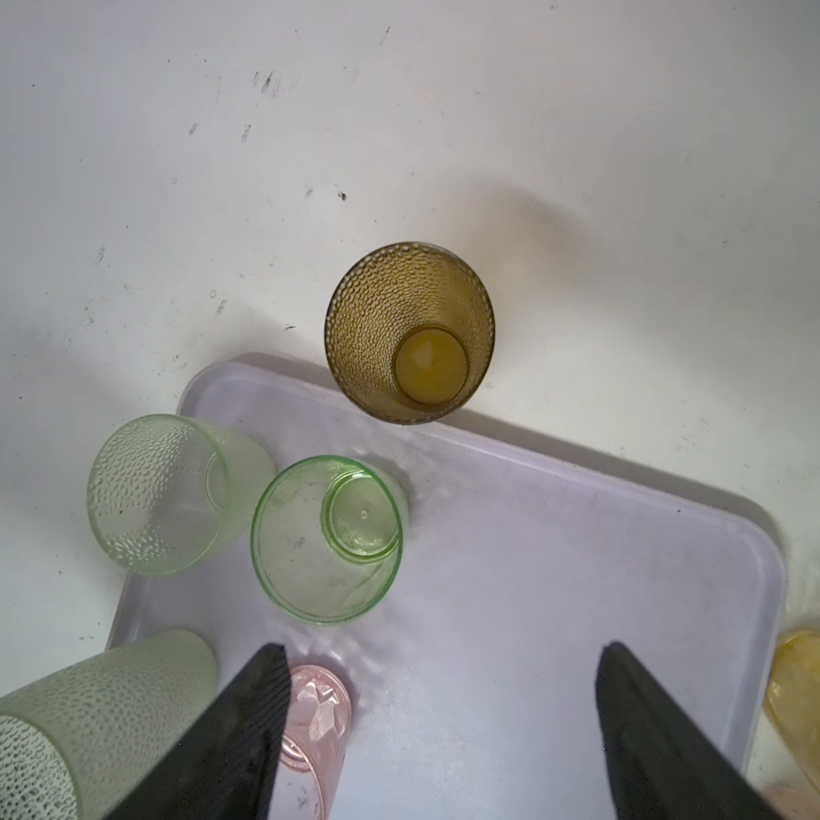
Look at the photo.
With 12 o'clock as straight ahead, which is closer to the direction of the tray at (553, 562) for a viewer at the camera looking where it looks: 3 o'clock or 9 o'clock? Answer in JSON. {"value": "3 o'clock"}
Rotating the image by a half turn, which half holds the tray at (553, 562), right or left? Answer in JSON. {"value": "left"}
